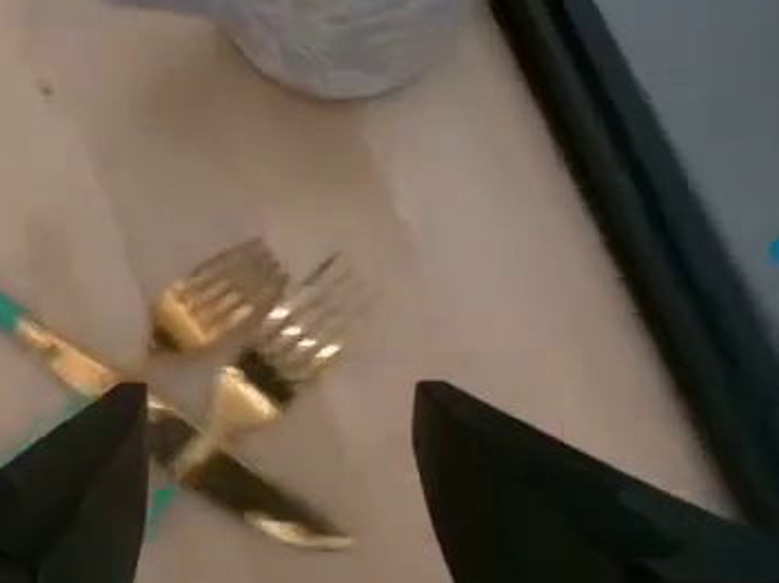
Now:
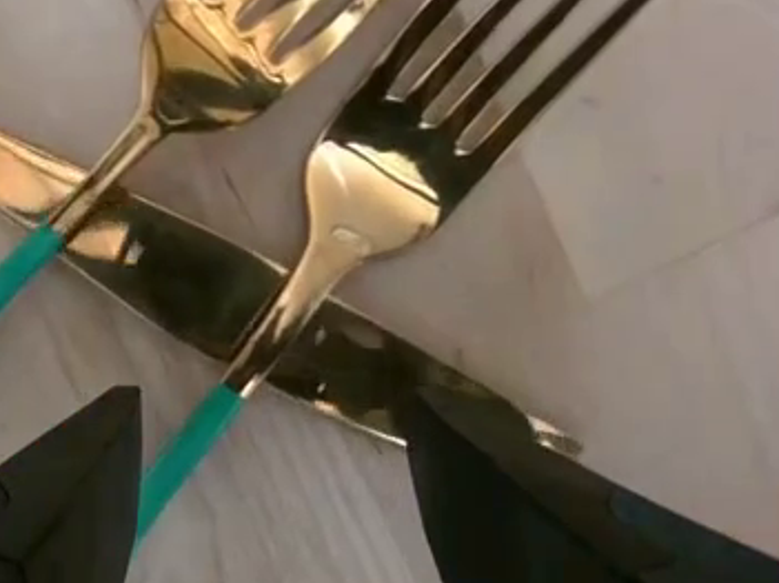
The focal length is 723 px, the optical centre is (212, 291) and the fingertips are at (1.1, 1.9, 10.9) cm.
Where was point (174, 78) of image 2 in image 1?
[159, 331]
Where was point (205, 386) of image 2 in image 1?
[156, 486]
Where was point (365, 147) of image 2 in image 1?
[243, 374]
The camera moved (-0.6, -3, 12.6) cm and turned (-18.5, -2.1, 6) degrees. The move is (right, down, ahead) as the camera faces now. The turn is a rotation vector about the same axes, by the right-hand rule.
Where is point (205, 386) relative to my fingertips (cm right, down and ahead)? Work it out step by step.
Match in image 1: (156, 486)
Lens distortion: small
With the camera's turn undone = (156, 486) rotated by (18.5, 2.1, -6) degrees = (192, 251)
Shift in y = 251 − 386 = -135 px
Pixels from centre = 251 − 291 = -40 px
Depth = (focal length × move down − pixels from centre × move ahead) / shift = (723 × (-3) − (-40) × 12.6) / (-135) = (-2169 − (-504)) / (-135) = -1665 / (-135) = 12.3 cm
Right of the camera = (x − centre x) × depth / focal length = (205 − 212) × 12.3 / 723 = -0.1 cm
Down from the camera = (y − centre y) × depth / focal length = (386 − 291) × 12.3 / 723 = 1.6 cm
Offset = (right, down, depth) − fingertips = (-0.1, 1.6, 12.3) − (1.1, 1.9, 10.9) = (-1.2, -0.3, 1.4) cm
Would closing now pinch that exact spot? maybe
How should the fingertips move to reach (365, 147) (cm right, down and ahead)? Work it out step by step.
Match in image 1: (243, 374)
Lens distortion: small
With the camera's turn undone = (243, 374) rotated by (18.5, 2.1, -6) degrees = (267, 133)
Shift in x = 267 − 365 = -98 px
Pixels from centre = 267 − 212 = 55 px
Depth = (focal length × move right − pixels from centre × move ahead) / shift = (723 × (-0.6) − 55 × 12.6) / (-98) = (-433.8 − 693) / (-98) = -1126.8 / (-98) = 11.5 cm
Right of the camera = (x − centre x) × depth / focal length = (365 − 212) × 11.5 / 723 = 2.4 cm
Down from the camera = (y − centre y) × depth / focal length = (147 − 291) × 11.5 / 723 = -2.3 cm
Offset = (right, down, depth) − fingertips = (2.4, -2.3, 11.5) − (1.1, 1.9, 10.9) = (1.3, -4.2, 0.6) cm
Would closing now pinch that exact spot? no
